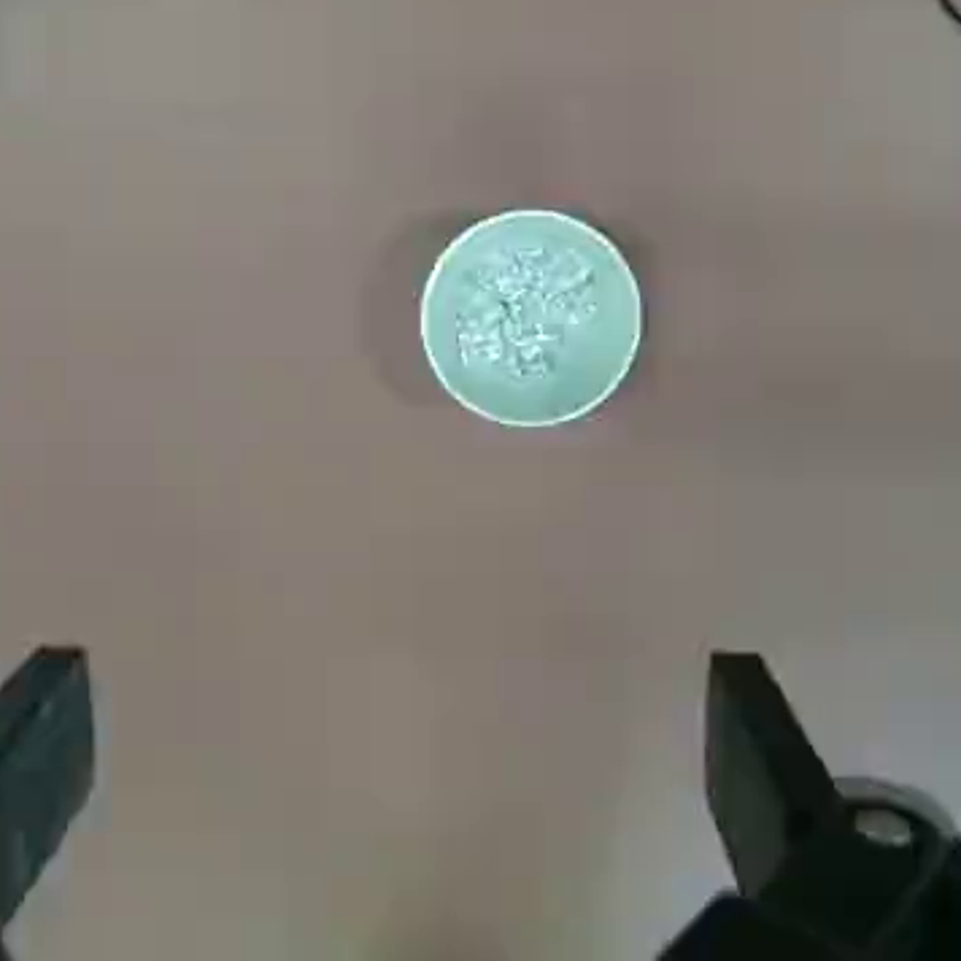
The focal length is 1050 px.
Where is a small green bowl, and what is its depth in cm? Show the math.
Position in the image: (597, 352)
Edge pixels: (422, 318), (641, 318)
Apparent size = 641 − 422 = 219 px
True size ≈ 12.3 cm
Distance from the camera = focal length × true size ÷ apparent size = 1050 × 12.3 ÷ 219 = 59.0 cm
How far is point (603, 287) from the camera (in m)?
0.593
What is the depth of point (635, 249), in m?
0.620
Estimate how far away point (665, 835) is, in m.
0.688
